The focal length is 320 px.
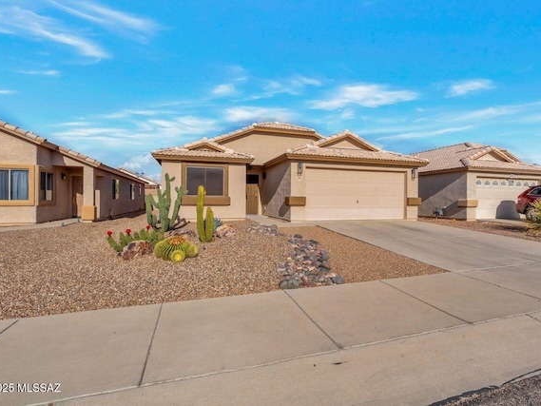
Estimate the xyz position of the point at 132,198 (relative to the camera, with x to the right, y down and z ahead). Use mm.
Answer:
(-10653, -376, 25104)

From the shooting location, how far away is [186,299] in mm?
5304

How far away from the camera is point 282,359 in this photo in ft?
11.0

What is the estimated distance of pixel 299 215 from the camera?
578 inches

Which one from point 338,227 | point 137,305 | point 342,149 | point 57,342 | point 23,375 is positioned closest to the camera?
point 23,375

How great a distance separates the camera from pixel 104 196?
17687mm

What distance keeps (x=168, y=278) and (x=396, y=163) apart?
1339 cm

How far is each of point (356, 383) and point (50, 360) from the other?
122 inches

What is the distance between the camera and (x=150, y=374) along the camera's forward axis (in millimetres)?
3129

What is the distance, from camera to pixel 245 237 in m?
9.78

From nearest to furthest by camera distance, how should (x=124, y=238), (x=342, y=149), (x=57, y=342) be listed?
(x=57, y=342) < (x=124, y=238) < (x=342, y=149)

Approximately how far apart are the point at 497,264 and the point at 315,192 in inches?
341

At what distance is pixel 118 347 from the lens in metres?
3.66

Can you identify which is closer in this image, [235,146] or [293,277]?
[293,277]

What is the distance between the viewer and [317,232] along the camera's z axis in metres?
11.9

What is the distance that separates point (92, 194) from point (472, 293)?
52.8 feet

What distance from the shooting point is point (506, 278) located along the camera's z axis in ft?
20.4

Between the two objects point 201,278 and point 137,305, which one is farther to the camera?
point 201,278

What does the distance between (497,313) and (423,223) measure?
11180mm

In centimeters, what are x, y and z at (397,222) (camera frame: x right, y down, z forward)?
(620, 92, 1518)

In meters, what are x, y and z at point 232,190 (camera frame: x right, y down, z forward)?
(-1.79, -0.59, 15.23)

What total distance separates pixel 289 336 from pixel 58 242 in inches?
356

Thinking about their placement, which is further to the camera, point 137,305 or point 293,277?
point 293,277
